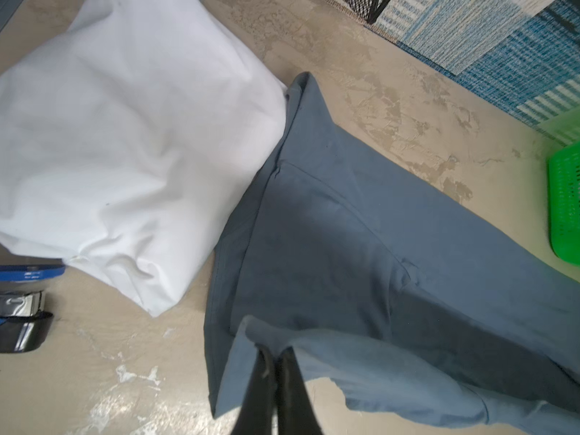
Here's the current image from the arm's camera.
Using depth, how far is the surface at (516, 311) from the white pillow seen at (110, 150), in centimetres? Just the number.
57.7
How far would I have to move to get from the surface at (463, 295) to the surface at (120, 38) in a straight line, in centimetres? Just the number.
50.7
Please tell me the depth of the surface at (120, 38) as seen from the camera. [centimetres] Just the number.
20.3
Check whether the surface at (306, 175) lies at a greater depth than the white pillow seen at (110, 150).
Yes.
